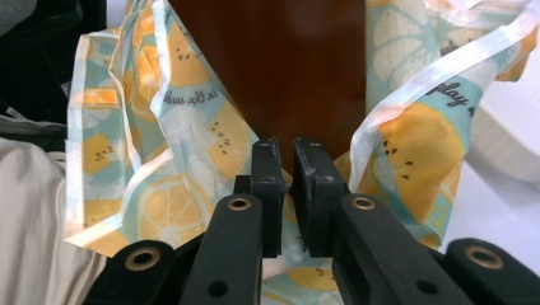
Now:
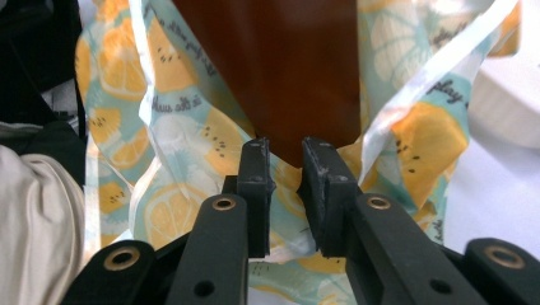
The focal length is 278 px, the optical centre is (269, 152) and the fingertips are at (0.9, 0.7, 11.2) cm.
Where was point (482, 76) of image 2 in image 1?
[481, 112]
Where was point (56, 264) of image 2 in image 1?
[80, 259]
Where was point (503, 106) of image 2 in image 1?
[501, 141]
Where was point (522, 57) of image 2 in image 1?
[524, 92]
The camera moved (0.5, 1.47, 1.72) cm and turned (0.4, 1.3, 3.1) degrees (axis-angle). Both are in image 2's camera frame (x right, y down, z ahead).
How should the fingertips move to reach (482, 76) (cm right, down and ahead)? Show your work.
Match in image 1: (481, 112)
Lens distortion: small
With the camera's turn undone = (481, 112) rotated by (-0.4, -1.3, -3.1) degrees = (469, 104)
Shift in y = 104 − 76 = 28 px
Pixels from centre = 104 − 152 = -48 px
Depth = (focal length × move down − pixels from centre × move ahead) / shift = (278 × 1.47 − (-48) × 1.72) / 28 = (408.66 − (-82.56)) / 28 = 491.22 / 28 = 17.5 cm
Right of the camera = (x − centre x) × depth / focal length = (482 − 269) × 17.5 / 278 = 13.4 cm
Down from the camera = (y − centre y) × depth / focal length = (76 − 152) × 17.5 / 278 = -4.8 cm
Offset = (right, down, depth) − fingertips = (13.4, -4.8, 17.5) − (0.9, 0.7, 11.2) = (12.5, -5.5, 6.3) cm
Between the fingers? no
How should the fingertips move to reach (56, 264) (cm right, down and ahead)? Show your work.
Match in image 1: (80, 259)
Lens distortion: small
With the camera's turn undone = (80, 259) rotated by (-0.4, -1.3, -3.1) degrees = (76, 273)
Shift in x = 76 − 56 = 20 px
Pixels from centre = 76 − 269 = -193 px
Depth = (focal length × move right − pixels from centre × move ahead) / shift = (278 × 0.5 − (-193) × 1.72) / 20 = (139 − (-331.96)) / 20 = 470.96 / 20 = 23.5 cm
Right of the camera ≈ -18.2 cm
Down from the camera ≈ 9.7 cm
Offset = (right, down, depth) − fingertips = (-18.2, 9.7, 23.5) − (0.9, 0.7, 11.2) = (-19.1, 9.0, 12.3) cm
Between the fingers? no
